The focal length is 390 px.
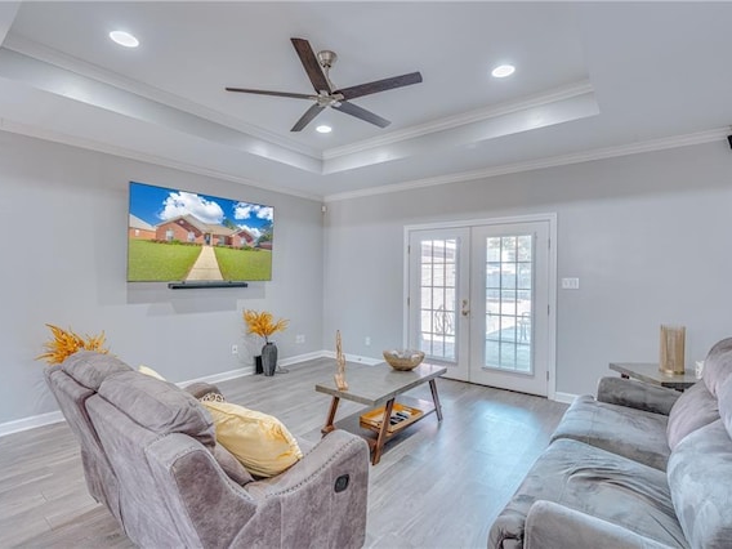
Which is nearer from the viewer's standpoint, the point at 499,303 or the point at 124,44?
the point at 124,44

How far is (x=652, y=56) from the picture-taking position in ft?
7.68

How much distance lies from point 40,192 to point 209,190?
1.68 meters

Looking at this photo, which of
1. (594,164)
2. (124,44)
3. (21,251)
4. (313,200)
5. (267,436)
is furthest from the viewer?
(313,200)

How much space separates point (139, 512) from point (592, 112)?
3943 millimetres

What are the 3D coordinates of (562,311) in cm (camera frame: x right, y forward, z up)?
(216, 426, -40)

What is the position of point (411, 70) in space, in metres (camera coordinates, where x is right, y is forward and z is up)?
(0.36, 3.02, 1.60)

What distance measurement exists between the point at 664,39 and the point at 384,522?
10.2 ft

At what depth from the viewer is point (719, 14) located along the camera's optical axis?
1.97 m

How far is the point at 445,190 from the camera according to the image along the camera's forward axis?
202 inches

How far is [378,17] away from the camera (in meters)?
2.40

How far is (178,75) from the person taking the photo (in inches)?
121

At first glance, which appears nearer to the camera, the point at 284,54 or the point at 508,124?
the point at 284,54

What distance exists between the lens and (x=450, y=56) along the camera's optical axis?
2.81 meters

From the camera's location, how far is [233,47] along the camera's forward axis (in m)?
2.70

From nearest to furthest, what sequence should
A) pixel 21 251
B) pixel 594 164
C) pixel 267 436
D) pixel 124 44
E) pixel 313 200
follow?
pixel 267 436 < pixel 124 44 < pixel 21 251 < pixel 594 164 < pixel 313 200

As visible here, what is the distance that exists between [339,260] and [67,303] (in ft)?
11.6

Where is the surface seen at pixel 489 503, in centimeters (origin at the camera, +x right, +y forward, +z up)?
(75, 236, -139)

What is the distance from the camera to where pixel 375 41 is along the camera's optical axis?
2657mm

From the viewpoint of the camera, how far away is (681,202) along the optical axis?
369 centimetres

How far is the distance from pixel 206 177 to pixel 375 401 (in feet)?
11.7

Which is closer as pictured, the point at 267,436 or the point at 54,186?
the point at 267,436

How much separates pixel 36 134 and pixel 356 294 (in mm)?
4109
